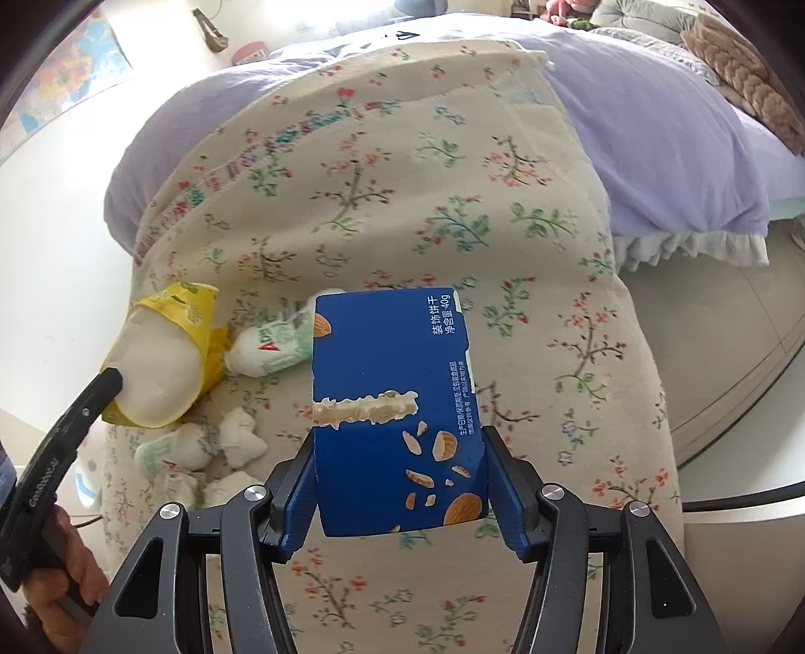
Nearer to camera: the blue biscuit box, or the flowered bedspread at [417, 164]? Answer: the blue biscuit box
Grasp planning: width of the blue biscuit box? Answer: around 5.7 cm
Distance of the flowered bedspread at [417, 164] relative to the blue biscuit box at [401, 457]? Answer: around 18.9 cm
